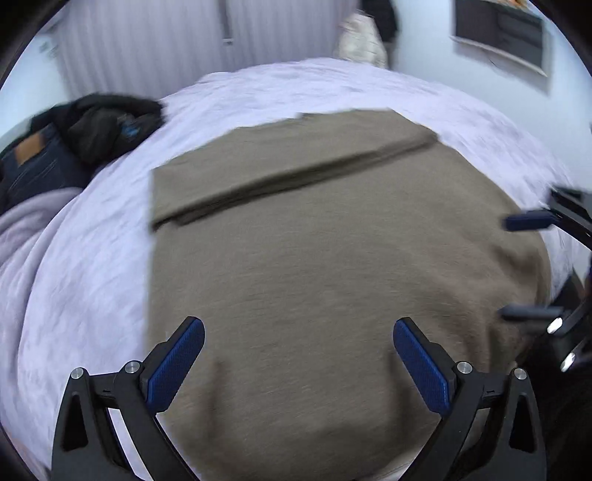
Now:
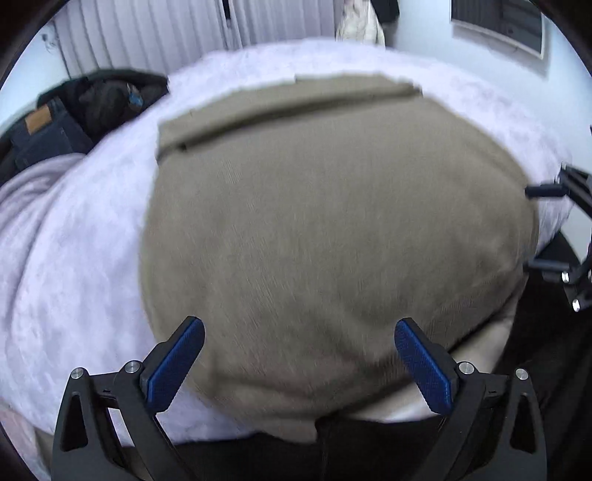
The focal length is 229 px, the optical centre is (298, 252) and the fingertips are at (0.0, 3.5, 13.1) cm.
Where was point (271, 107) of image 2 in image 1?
[274, 173]
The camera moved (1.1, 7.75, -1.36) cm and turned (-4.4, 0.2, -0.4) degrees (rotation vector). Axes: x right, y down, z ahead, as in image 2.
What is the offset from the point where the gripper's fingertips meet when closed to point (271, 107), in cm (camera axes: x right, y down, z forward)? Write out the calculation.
Same point in image 1: (274, 173)
Lens distortion: too large to triangulate
Estimated depth ≈ 24.8 cm
Right of the camera ≈ -3.5 cm
Down from the camera ≈ -18.5 cm
From the fingertips = (right, down, depth) − fingertips = (-3.5, -18.5, 24.8) − (0.0, 3.5, 13.1) = (-3.5, -22.0, 11.7) cm
Between the fingers? no
